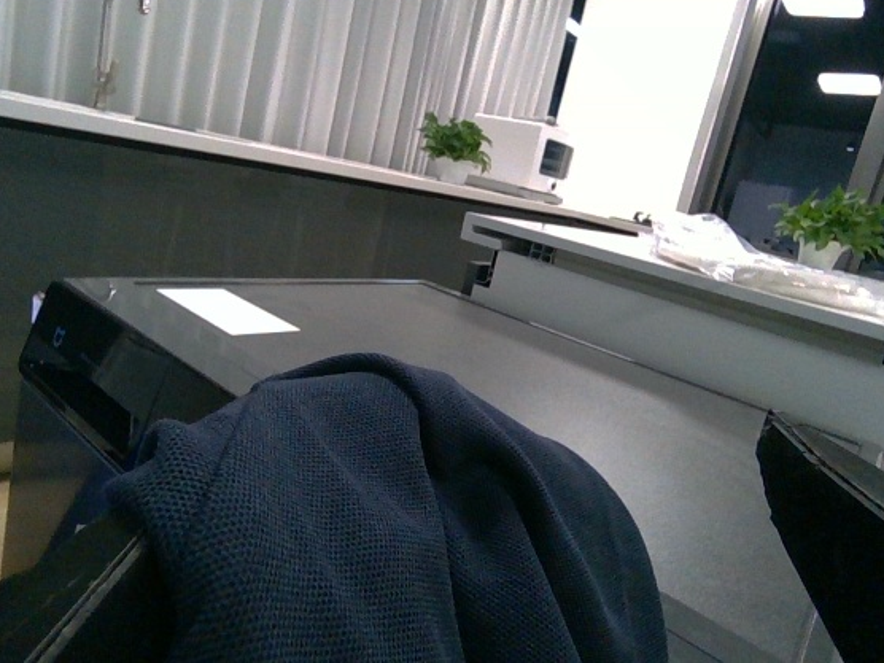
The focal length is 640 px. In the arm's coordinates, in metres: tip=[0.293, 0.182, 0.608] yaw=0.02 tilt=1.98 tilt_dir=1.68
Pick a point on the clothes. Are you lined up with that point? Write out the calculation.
Clothes: pixel (383, 522)
Spot straight below the gripper: (453, 540)
Error right in the picture ≈ -0.012 m
Error up in the picture ≈ -0.009 m, after correcting for the viewing angle (in raw pixels, the point is above the landing spot)
Picture right, in the arm's axes = (cos(yaw), sin(yaw)) = (cos(0.02), sin(0.02)) = (1.000, 0.020)
Picture up, in the arm's axes = (-sin(yaw), cos(yaw)) = (-0.020, 1.000)
Move = error right × picture right + error up × picture up = -0.012 × (1.000, 0.020) + (-0.009) × (-0.020, 1.000) = (-0.012, -0.009) m
Target = tip + move = (0.293, 0.182) + (-0.012, -0.009) = (0.281, 0.173) m
Length of the move = √((-0.012)² + (-0.009)²) = 0.015 m
Lined up (within 0.02 m)? 0.015 < 0.02, so yes
